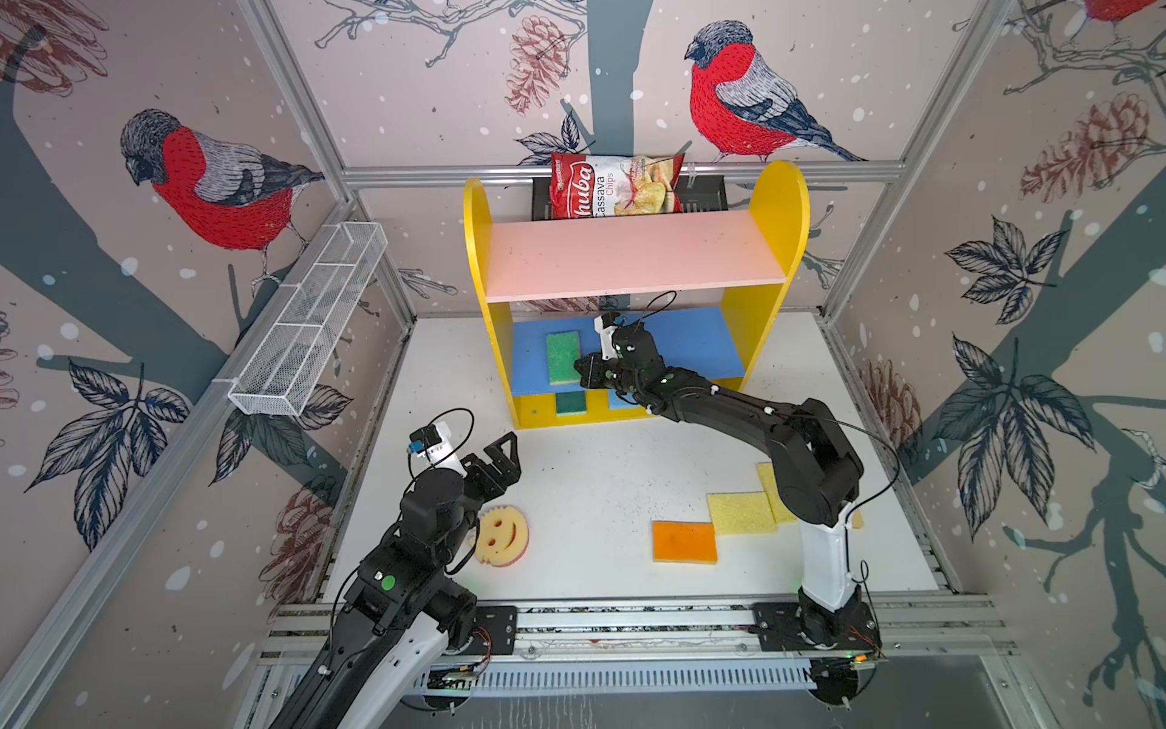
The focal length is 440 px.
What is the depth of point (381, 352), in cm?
117.2
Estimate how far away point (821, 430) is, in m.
0.54
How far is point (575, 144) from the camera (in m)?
0.94
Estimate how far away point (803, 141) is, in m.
0.92
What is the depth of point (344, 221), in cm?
92.5
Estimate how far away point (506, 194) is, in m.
1.01
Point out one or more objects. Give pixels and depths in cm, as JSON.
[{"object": "black wire basket", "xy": [699, 192], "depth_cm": 95.0}, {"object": "red cassava chips bag", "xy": [583, 187], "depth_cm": 88.3}]
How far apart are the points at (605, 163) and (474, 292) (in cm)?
39.6
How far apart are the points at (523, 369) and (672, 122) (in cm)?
59.4
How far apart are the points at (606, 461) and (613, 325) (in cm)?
31.3
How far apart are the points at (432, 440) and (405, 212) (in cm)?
63.2
